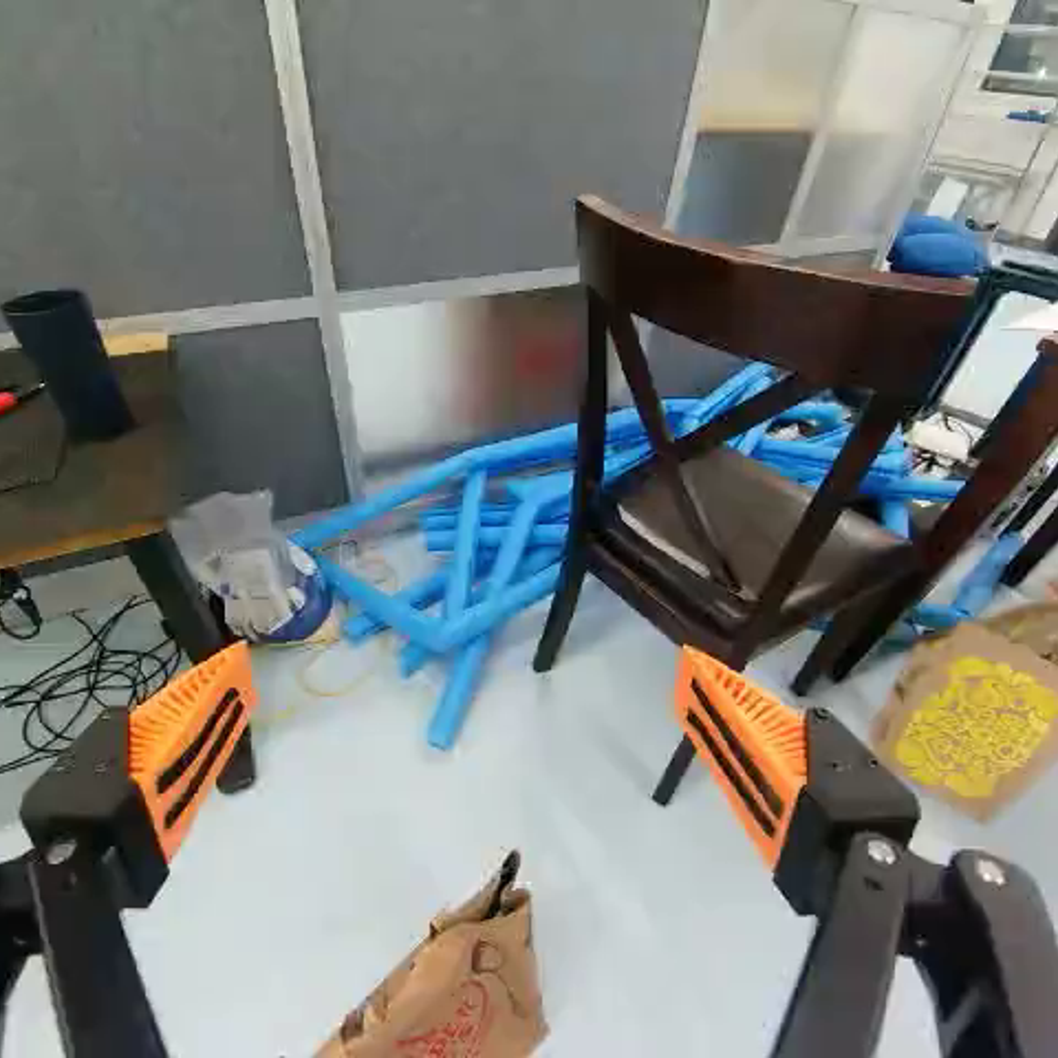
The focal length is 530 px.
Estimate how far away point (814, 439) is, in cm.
144.6
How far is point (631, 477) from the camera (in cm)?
74.8
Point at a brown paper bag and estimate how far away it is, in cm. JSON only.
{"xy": [461, 997], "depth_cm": 60.5}
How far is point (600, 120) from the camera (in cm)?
107.1
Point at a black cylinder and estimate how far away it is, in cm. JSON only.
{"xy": [51, 320], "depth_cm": 60.3}
